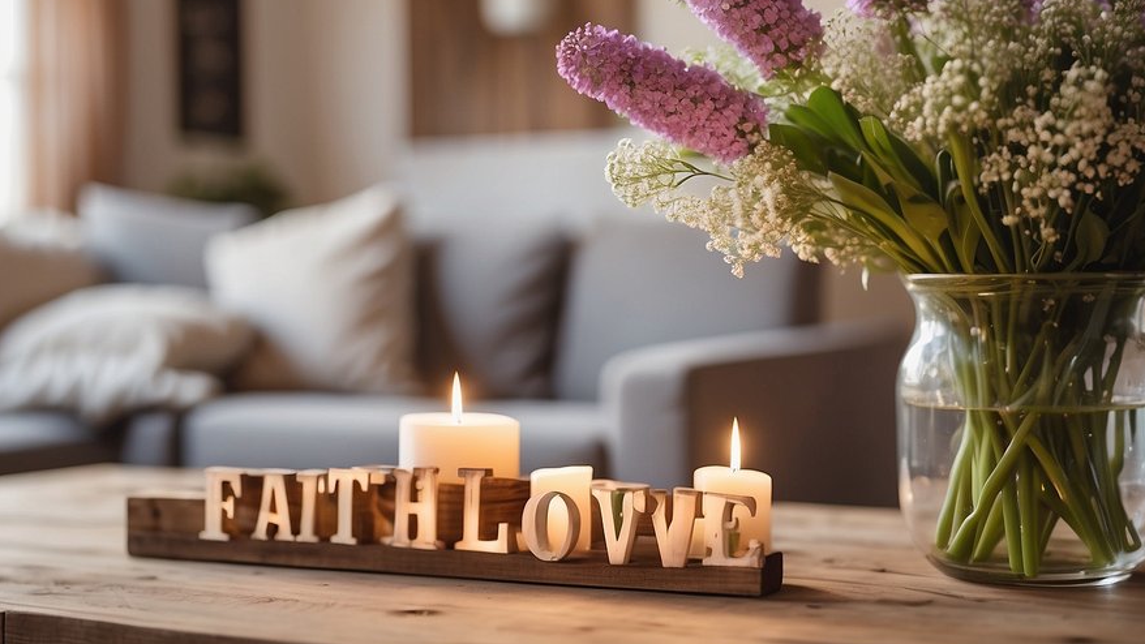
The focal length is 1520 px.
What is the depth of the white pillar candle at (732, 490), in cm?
118.5
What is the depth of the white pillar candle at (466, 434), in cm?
127.0
